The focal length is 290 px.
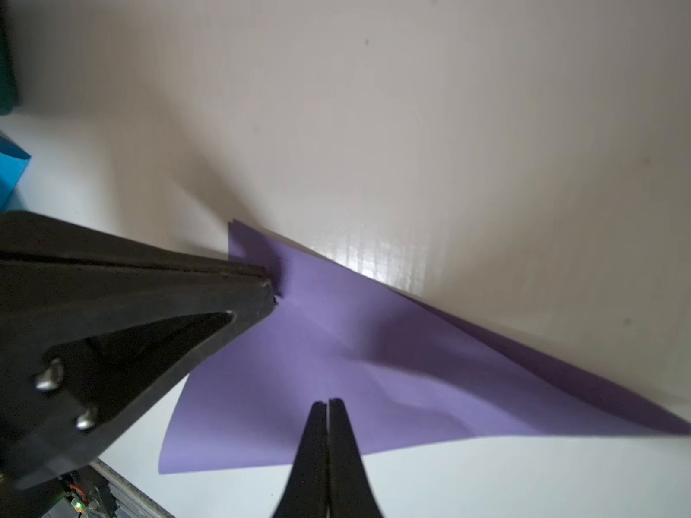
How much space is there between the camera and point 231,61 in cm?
8.3

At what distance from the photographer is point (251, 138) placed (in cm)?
9.0

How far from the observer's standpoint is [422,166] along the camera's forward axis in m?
0.078

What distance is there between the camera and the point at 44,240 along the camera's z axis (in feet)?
0.223

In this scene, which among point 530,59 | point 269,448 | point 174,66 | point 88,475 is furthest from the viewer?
point 88,475

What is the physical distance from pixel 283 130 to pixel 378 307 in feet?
0.198

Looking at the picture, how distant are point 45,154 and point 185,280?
0.410 feet

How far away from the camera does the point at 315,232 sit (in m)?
0.095

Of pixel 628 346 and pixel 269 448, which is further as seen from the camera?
pixel 269 448

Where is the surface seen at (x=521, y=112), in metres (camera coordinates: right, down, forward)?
(0.038, -0.030, 0.068)

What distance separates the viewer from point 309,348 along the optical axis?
116 millimetres

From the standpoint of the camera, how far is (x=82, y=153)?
120 mm

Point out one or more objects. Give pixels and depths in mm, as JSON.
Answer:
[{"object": "paper", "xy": [352, 358], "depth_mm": 110}]

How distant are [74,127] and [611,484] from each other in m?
0.229

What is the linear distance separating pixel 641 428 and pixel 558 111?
8.1 cm

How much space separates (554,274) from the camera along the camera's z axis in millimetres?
78

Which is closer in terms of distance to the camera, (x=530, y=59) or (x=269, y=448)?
(x=530, y=59)

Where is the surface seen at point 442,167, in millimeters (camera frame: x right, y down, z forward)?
(24, -22, 76)
